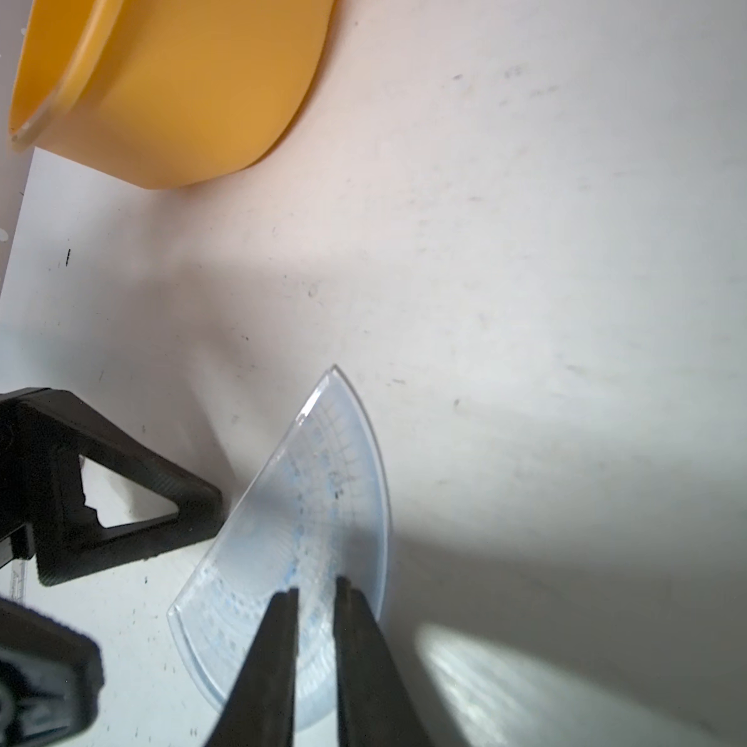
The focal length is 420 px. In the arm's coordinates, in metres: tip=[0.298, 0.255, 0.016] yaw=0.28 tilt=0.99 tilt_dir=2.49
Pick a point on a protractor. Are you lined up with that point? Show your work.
Protractor: pixel (314, 521)
Spot straight below the gripper: (342, 604)
Offset right in the image ≈ -0.008 m
Offset up in the image ≈ 0.018 m
Image right, in the arm's axes = (cos(yaw), sin(yaw)) = (cos(0.28), sin(0.28)) = (0.961, 0.276)
Image up, in the arm's axes = (-sin(yaw), cos(yaw)) = (-0.276, 0.961)
Move = offset right × image right + offset up × image up = -0.008 × (0.961, 0.276) + 0.018 × (-0.276, 0.961) = (-0.013, 0.015) m
Goal = tip + move = (0.298, 0.255) + (-0.013, 0.015) = (0.285, 0.270) m
Distance to move = √((-0.013)² + 0.015²) = 0.01985 m
Lined up (within 0.02 m)? 0.01985 < 0.02, so yes
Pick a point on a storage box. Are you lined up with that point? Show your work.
Storage box: pixel (178, 91)
Spot straight below the gripper: (342, 604)
Offset right in the image ≈ -0.022 m
Offset up in the image ≈ 0.126 m
Image right, in the arm's axes = (cos(yaw), sin(yaw)) = (cos(0.28), sin(0.28)) = (0.961, 0.276)
Image up, in the arm's axes = (-sin(yaw), cos(yaw)) = (-0.276, 0.961)
Move = offset right × image right + offset up × image up = -0.022 × (0.961, 0.276) + 0.126 × (-0.276, 0.961) = (-0.056, 0.115) m
Goal = tip + move = (0.298, 0.255) + (-0.056, 0.115) = (0.242, 0.370) m
Distance to move = √((-0.056)² + 0.115²) = 0.128 m
Lined up (within 0.02 m)? 0.128 ≥ 0.02, so no
